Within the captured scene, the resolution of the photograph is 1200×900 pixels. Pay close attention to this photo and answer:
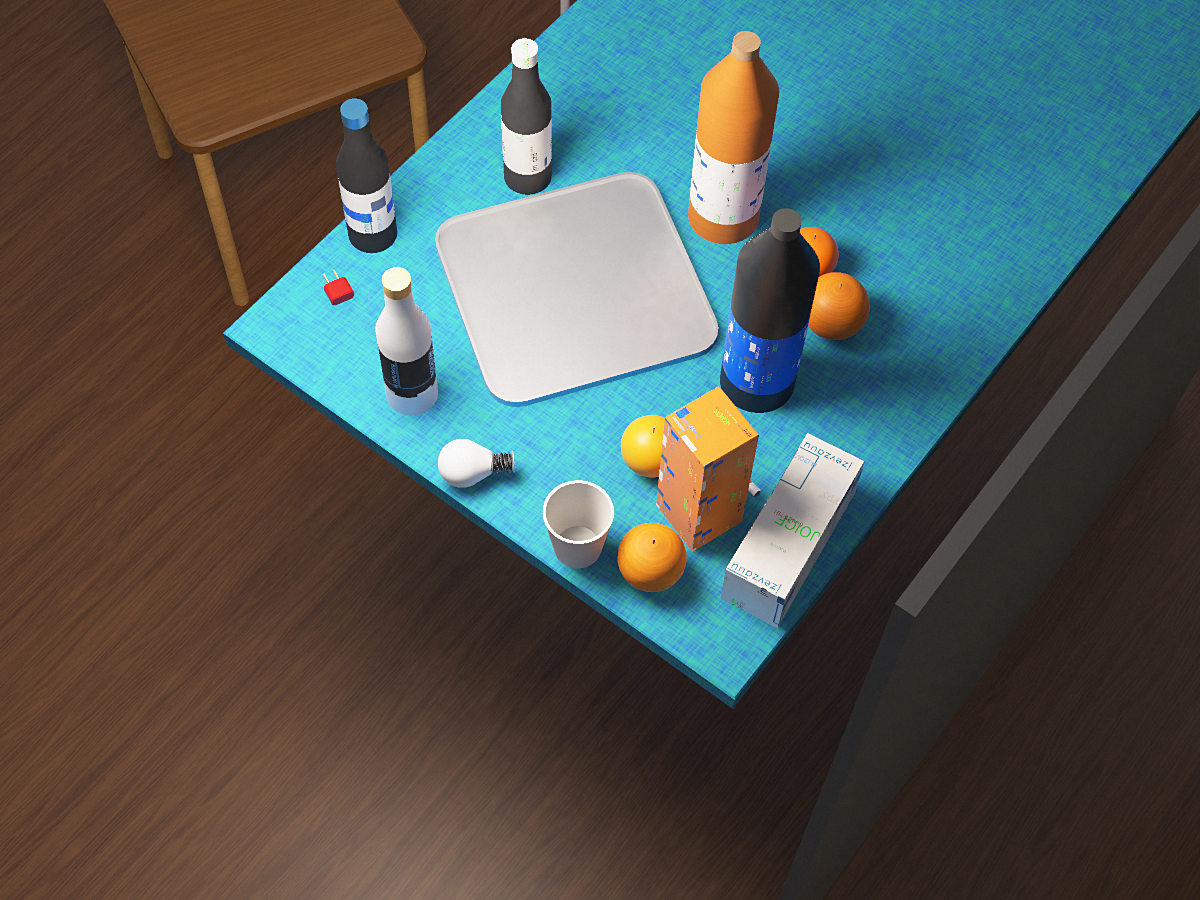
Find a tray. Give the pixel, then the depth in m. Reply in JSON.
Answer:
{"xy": [574, 288], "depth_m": 2.135}

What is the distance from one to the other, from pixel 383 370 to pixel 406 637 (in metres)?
1.01

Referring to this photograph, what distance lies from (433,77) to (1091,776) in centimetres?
180.8

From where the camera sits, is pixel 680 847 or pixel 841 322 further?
pixel 680 847

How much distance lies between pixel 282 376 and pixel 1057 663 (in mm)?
1469

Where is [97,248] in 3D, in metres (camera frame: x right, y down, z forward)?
(-0.930, -0.373, 3.284)

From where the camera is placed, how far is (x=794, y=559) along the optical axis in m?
1.88

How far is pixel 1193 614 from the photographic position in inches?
116.67

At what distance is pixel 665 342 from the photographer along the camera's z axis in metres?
2.10

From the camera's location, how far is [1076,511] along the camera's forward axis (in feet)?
8.14

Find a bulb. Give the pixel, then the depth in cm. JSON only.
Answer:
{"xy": [470, 463], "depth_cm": 196.1}

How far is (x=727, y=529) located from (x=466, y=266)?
46.6 cm

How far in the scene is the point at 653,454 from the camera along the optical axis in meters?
1.96

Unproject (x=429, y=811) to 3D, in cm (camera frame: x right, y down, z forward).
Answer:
(-26.6, 56.4, 277.1)

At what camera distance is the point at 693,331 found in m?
2.11

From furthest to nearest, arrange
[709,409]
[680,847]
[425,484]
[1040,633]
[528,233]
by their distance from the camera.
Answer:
[1040,633] → [680,847] → [528,233] → [425,484] → [709,409]

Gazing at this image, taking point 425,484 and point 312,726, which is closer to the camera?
point 425,484

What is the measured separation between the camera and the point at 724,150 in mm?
2022

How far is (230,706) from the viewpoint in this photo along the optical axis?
2849 mm
